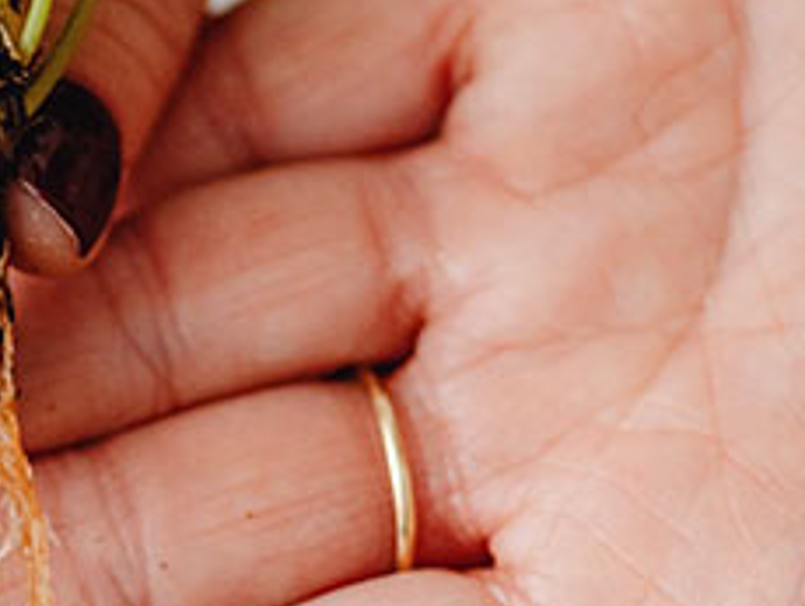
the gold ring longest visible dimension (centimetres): 1.7
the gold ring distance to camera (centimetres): 33.0
